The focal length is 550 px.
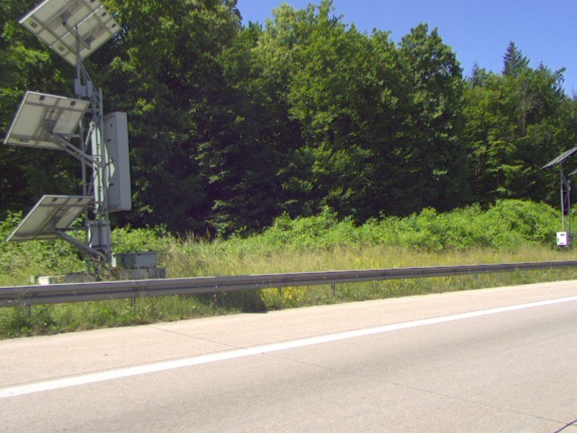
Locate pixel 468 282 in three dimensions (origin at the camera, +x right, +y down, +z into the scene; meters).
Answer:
(5.80, 2.10, 18.56)

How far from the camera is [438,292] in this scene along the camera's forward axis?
16444 mm

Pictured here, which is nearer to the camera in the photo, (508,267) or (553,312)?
(553,312)

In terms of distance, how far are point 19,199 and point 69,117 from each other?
61.9 ft

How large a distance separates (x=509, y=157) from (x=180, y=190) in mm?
47962

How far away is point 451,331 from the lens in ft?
30.9

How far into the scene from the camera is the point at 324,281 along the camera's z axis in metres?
13.8

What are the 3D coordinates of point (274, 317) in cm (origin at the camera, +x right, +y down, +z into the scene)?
(-28, 188, 1066)

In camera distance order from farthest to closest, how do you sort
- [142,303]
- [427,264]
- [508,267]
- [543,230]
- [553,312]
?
[543,230] → [508,267] → [427,264] → [553,312] → [142,303]

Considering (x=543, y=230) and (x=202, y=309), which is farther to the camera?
(x=543, y=230)

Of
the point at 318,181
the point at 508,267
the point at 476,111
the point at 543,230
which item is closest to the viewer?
the point at 508,267

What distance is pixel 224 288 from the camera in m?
11.4

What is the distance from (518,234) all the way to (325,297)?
65.8ft

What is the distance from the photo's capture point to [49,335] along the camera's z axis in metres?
8.28

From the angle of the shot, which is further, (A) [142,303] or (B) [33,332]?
(A) [142,303]

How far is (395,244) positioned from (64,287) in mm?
16882

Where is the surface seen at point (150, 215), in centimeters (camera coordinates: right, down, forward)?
(-797, -2, 3113)

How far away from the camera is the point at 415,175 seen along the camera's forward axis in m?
46.2

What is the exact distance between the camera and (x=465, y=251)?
27.0m

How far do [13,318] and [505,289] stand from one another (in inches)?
578

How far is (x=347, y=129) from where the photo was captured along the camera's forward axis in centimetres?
4983

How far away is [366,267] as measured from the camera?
61.0 ft

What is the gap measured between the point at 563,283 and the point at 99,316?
57.9 feet
